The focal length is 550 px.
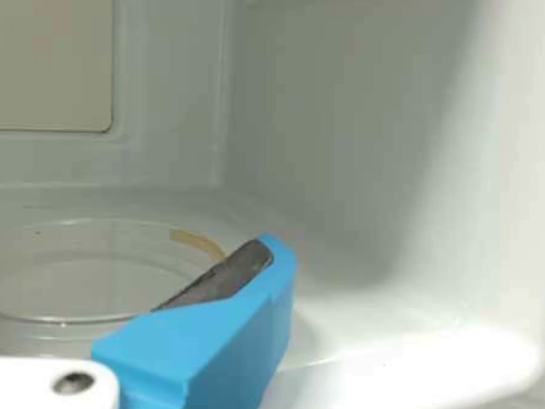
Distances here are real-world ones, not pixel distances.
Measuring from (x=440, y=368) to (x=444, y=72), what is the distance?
4.17 inches

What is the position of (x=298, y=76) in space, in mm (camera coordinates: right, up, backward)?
(14, 69, -296)

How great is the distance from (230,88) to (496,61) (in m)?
0.201

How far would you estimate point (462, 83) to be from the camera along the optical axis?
20.0 centimetres

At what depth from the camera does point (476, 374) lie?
0.170m

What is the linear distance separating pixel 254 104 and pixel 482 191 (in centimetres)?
17.5

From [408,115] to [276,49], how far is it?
0.115 m

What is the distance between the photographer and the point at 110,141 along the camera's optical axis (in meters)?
0.333

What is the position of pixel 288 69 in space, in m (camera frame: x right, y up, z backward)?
(0.009, 0.075, -0.304)

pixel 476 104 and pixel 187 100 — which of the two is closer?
pixel 476 104

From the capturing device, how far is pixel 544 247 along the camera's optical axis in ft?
0.577

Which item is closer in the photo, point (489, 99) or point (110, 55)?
point (489, 99)

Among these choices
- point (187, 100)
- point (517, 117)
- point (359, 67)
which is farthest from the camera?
point (187, 100)

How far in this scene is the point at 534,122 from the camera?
6.94 inches

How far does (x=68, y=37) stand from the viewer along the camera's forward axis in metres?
0.306

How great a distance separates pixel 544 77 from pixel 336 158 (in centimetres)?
11.2

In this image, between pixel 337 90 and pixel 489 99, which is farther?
pixel 337 90

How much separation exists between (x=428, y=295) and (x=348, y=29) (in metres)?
0.126

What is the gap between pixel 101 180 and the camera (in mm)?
336

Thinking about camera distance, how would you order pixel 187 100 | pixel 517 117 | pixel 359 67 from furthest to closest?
pixel 187 100, pixel 359 67, pixel 517 117

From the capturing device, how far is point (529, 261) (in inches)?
7.09

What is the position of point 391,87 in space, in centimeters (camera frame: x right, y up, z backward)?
(5.0, 5.0, -23.4)

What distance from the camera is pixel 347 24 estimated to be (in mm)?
258
